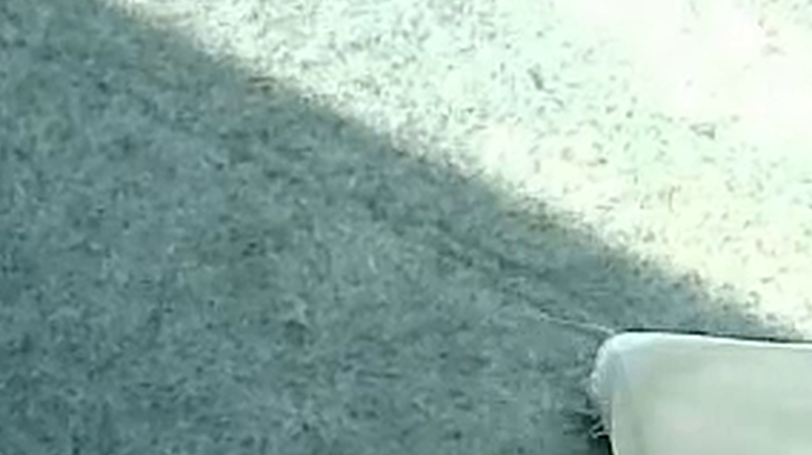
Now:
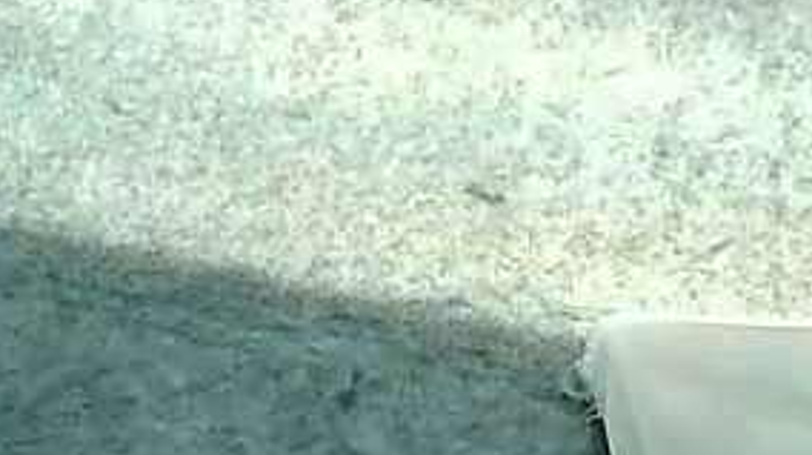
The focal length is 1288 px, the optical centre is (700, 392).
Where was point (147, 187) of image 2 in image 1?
[549, 163]
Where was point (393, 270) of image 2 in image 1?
[757, 303]
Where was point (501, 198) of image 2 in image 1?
out of view
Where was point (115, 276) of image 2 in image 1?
[503, 239]
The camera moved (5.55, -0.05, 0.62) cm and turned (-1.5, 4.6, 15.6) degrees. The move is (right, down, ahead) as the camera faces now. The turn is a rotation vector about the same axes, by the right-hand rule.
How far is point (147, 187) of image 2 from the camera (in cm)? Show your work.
Same point in image 1: (549, 163)
Lens distortion: small
With the camera's turn undone = (549, 163) rotated by (1.5, -4.6, -15.6) degrees = (381, 189)
Parallax in x = 381 - 147 = 234 px
Pixels from centre = 381 - 700 = -319 px
Depth = (focal length · move right - pixels from centre · move ahead) / parallax = (1288 · 5.55 - (-319) · 0.62) / 234 = (7148.4 - (-197.78)) / 234 = 7346.18 / 234 = 31.4 cm
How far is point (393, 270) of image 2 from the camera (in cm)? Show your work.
Same point in image 1: (757, 303)
Lens distortion: small
With the camera's turn undone = (757, 303) rotated by (1.5, -4.6, -15.6) degrees = (624, 271)
Parallax in x = 624 - 393 = 231 px
Pixels from centre = 624 - 700 = -76 px
Depth = (focal length · move right - pixels from centre · move ahead) / parallax = (1288 · 5.55 - (-76) · 0.62) / 231 = (7148.4 - (-47.12)) / 231 = 7195.52 / 231 = 31.1 cm
